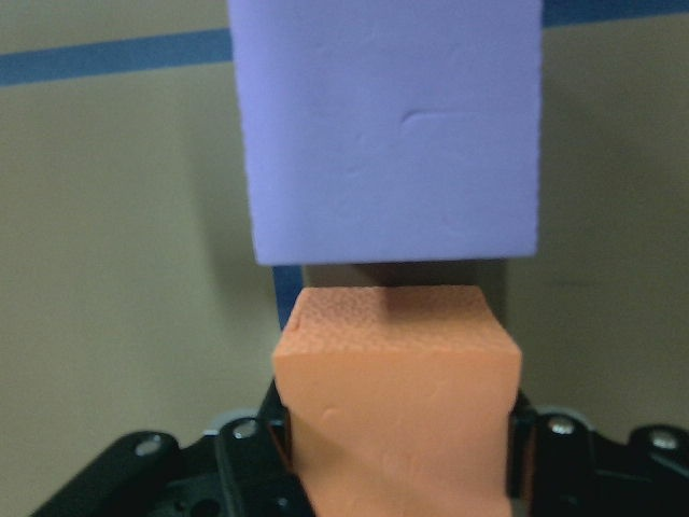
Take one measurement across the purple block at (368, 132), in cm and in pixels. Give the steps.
Actual size ≈ 5.8 cm
Edges: (243, 132), (537, 132)
Apparent size = 537 - 243 = 294 px
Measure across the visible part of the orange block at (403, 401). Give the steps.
Actual size ≈ 5.6 cm
Edges: (282, 401), (514, 401)
Apparent size = 514 - 282 = 232 px
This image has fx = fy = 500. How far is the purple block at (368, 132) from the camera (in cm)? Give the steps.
Distance from the camera = focal length * actual size / apparent size = 500 * 5.8 / 294 = 9.9 cm
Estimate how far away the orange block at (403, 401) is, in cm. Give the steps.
Distance from the camera = focal length * actual size / apparent size = 500 * 5.6 / 232 = 12.1 cm
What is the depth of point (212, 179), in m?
0.167
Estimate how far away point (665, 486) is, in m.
0.097
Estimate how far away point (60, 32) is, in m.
0.159
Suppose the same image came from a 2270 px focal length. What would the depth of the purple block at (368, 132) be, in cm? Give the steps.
Distance from the camera = focal length * actual size / apparent size = 2270 * 5.8 / 294 = 44.8 cm
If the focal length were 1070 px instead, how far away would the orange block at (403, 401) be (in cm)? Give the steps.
Distance from the camera = focal length * actual size / apparent size = 1070 * 5.6 / 232 = 25.8 cm
